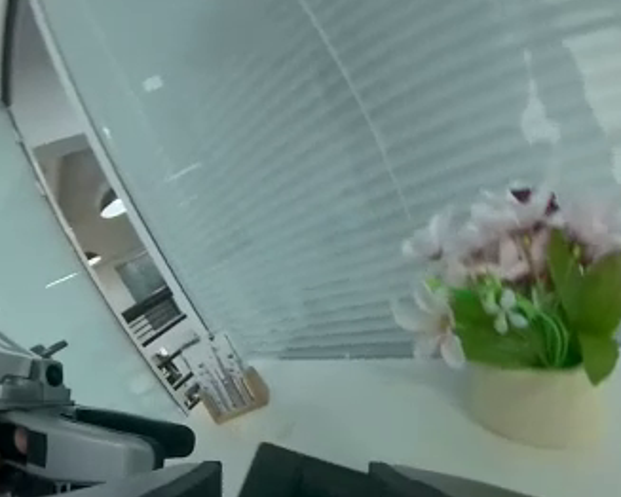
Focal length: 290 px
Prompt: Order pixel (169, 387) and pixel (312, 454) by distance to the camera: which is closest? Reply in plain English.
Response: Pretty sure it's pixel (312, 454).

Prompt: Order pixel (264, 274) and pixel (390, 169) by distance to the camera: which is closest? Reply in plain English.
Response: Pretty sure it's pixel (390, 169).

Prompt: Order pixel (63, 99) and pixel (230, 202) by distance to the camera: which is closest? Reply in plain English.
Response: Pretty sure it's pixel (230, 202).

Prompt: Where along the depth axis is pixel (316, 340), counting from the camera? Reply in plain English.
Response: Somewhere near 49.8 centimeters.

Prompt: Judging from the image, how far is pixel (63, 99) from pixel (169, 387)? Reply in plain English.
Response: Roughly 192.1 centimeters.

